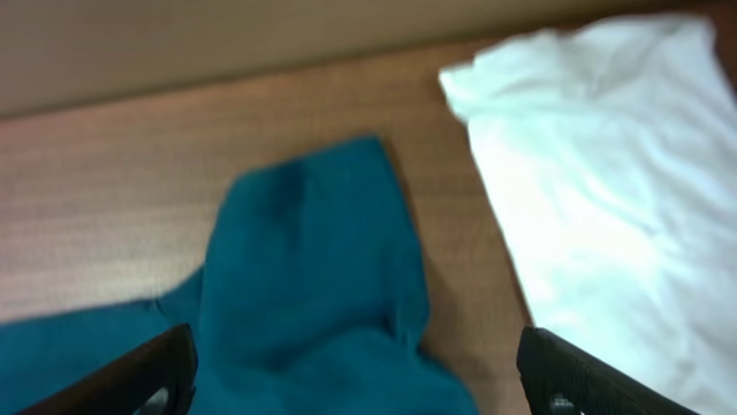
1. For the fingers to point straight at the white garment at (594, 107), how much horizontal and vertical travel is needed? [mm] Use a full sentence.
For a straight-on approach to the white garment at (594, 107), shift the end effector 151 mm to the right and 29 mm up.
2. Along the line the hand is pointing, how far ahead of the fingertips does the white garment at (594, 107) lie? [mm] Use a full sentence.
The axial distance from the jaws to the white garment at (594, 107) is 179 mm.
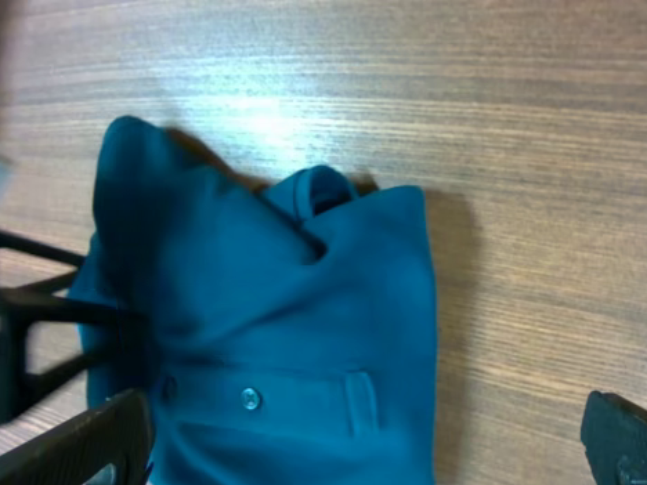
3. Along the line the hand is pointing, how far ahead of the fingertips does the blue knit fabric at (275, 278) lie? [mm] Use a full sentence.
The axial distance from the jaws to the blue knit fabric at (275, 278) is 135 mm.
